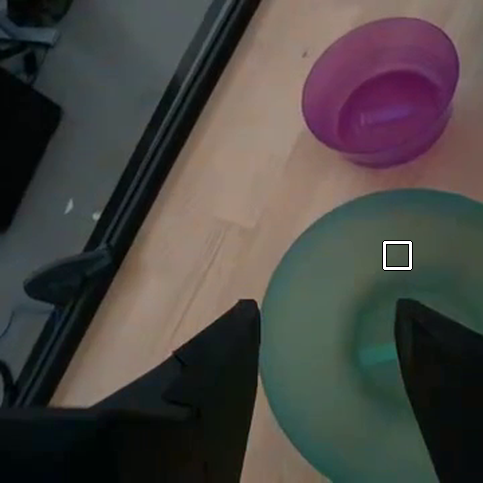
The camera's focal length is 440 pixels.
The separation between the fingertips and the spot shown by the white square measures seventeen centimetres.
